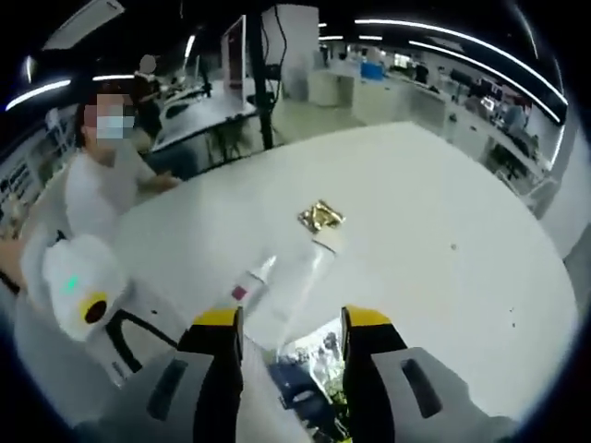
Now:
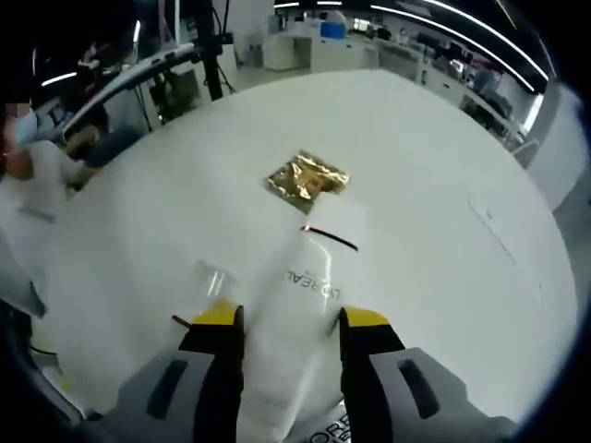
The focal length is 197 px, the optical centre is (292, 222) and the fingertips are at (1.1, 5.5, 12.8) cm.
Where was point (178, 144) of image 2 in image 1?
[241, 183]
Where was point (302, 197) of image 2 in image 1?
[316, 228]
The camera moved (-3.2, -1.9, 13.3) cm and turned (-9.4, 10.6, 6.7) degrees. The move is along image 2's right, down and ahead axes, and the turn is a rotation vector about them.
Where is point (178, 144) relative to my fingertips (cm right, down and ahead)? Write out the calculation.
Same point in image 1: (241, 183)
Lens distortion: too large to triangulate
Depth by eye ~ 23.4 cm
Right of the camera ~ -16.5 cm
Down from the camera ~ -11.3 cm
Offset = (right, down, depth) - fingertips = (-16.5, -11.3, 23.4) - (1.1, 5.5, 12.8) = (-17.6, -16.8, 10.6) cm
Between the fingers? no
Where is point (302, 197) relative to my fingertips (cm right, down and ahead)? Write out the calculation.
Same point in image 1: (316, 228)
Lens distortion: small
With the camera's turn undone = (316, 228) rotated by (9.4, -10.6, -6.7) degrees = (278, 195)
Shift in x = 278 - 302 = -24 px
Pixels from centre = 278 - 292 = -14 px
Depth = (focal length * move right - pixels from centre * move ahead) / shift = (197 * (-3.2) - (-14) * 13.3) / (-24) = (-630.4 - (-186.2)) / (-24) = -444.2 / (-24) = 18.5 cm
Right of the camera = (x - centre x) * depth / focal length = (302 - 292) * 18.5 / 197 = 0.9 cm
Down from the camera = (y - centre y) * depth / focal length = (197 - 222) * 18.5 / 197 = -2.3 cm
Offset = (right, down, depth) - fingertips = (0.9, -2.3, 18.5) - (1.1, 5.5, 12.8) = (-0.2, -7.8, 5.7) cm
Between the fingers? no
